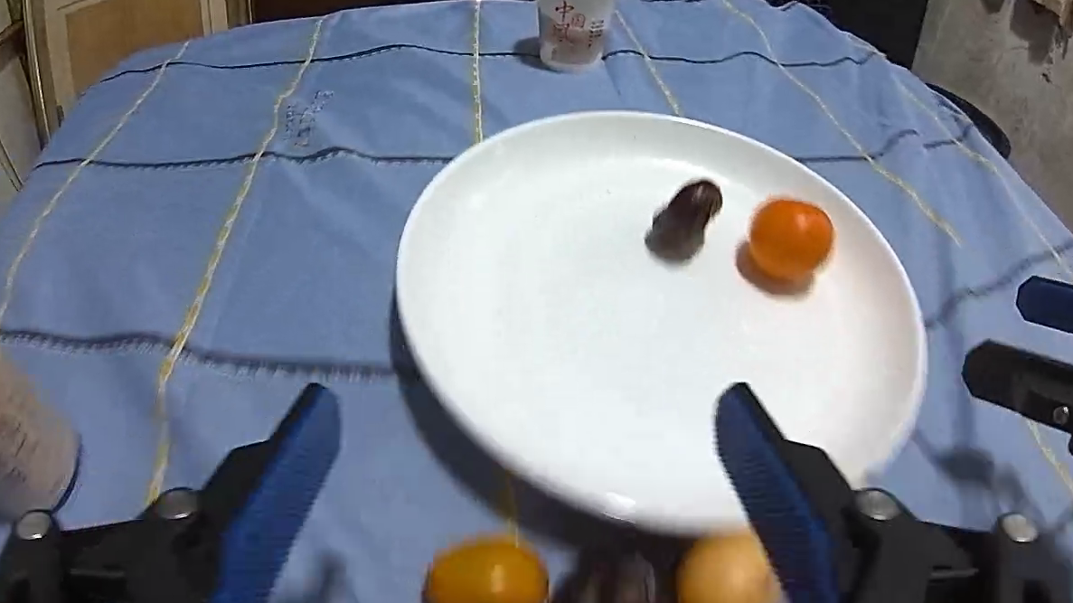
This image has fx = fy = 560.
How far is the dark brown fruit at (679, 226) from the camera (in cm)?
30.8
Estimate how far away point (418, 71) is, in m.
0.44
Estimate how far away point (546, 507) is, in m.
0.20
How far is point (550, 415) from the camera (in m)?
0.21
